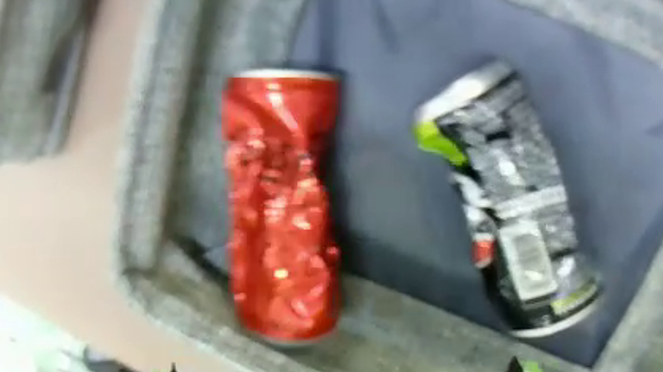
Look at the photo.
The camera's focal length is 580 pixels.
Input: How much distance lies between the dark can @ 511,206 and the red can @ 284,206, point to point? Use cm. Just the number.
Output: 9.8
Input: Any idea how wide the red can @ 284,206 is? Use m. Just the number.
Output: 0.048
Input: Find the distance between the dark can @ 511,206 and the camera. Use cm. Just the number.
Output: 22.9
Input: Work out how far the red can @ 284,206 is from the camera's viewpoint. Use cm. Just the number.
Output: 25.5
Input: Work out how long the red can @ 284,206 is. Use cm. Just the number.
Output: 12.3
